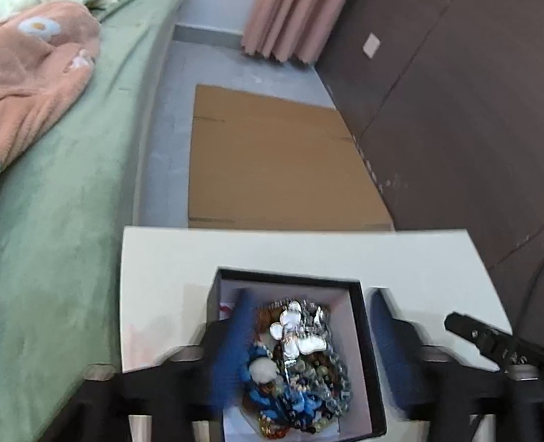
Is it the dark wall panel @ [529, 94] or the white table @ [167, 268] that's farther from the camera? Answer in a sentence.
The dark wall panel, it's more distant.
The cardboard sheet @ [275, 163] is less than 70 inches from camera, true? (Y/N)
Y
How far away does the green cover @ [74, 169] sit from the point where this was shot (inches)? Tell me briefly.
Estimated at 10.3 inches.
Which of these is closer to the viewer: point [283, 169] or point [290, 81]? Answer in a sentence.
The nearer one is point [283, 169].
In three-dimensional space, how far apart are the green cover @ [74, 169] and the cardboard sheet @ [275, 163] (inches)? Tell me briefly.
Around 31.5 inches.
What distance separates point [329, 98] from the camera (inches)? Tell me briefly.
Close to 56.4 inches.
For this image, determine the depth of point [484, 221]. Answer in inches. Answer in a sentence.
I'd say 26.3 inches.
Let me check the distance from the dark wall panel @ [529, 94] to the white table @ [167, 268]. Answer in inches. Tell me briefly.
Roughly 33.3 inches.
